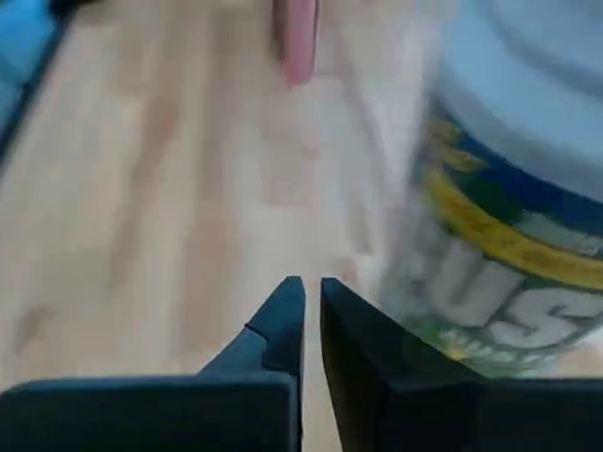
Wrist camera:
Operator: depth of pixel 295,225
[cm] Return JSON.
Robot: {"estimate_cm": 25.7}
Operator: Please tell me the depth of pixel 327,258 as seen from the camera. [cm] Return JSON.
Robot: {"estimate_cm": 24.0}
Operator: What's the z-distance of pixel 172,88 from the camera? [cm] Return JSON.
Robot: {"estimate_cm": 35.1}
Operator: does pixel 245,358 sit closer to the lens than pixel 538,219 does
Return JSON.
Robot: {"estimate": true}
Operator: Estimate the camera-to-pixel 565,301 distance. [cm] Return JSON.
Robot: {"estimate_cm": 10.5}
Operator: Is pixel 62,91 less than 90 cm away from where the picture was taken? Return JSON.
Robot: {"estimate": true}
